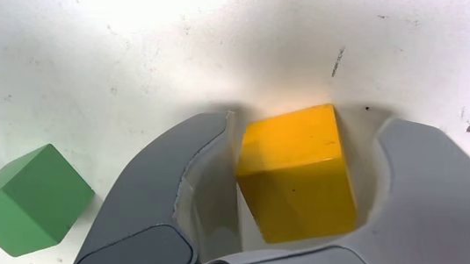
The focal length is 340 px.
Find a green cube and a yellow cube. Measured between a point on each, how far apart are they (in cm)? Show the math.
Green cube: at (27, 199), depth ≈ 16.7 cm
Yellow cube: at (297, 174), depth ≈ 12.0 cm
Difference in the image plane ≈ 12.4 cm
Depth difference = 16.7 − 12.0 = 4.7 cm
Straight-line distance = √(difference in the image plane² + depth difference²) = √(12.4² + 4.7²) = 13.3 cm
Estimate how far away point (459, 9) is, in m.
0.123
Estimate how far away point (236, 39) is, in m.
0.142
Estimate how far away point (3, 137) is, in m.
0.194
